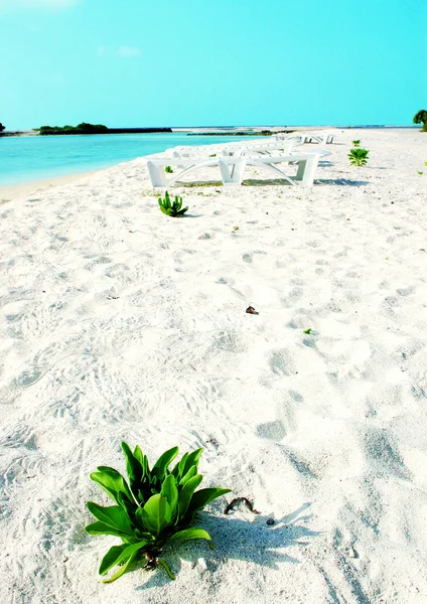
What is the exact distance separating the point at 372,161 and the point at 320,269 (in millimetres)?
9132

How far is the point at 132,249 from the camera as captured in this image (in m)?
4.36

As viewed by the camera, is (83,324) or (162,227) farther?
(162,227)

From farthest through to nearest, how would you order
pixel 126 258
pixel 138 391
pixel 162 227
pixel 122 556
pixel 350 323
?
pixel 162 227 → pixel 126 258 → pixel 350 323 → pixel 138 391 → pixel 122 556

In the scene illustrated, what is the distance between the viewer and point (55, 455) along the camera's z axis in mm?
1823

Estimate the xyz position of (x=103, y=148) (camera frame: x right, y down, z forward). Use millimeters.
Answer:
(-5917, -8240, 25484)

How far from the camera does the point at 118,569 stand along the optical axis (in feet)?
4.57

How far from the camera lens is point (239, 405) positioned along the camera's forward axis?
212cm

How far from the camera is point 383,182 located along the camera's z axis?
819 cm

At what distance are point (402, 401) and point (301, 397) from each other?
45 centimetres

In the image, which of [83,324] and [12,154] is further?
[12,154]

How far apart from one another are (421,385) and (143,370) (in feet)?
4.42

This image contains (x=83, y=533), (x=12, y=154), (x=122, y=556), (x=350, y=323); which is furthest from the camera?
(x=12, y=154)

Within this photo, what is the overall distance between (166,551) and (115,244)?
3.46m

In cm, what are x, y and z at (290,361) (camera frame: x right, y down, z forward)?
(40, 31, 245)

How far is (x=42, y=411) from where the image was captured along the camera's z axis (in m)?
2.08

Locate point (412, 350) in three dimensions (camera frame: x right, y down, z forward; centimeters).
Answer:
(106, 26, 254)

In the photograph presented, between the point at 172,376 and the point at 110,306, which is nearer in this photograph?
the point at 172,376

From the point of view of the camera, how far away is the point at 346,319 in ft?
9.58

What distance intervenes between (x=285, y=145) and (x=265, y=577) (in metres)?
9.48

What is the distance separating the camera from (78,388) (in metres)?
2.25

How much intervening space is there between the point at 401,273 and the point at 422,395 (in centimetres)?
172

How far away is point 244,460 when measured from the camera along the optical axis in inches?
70.1
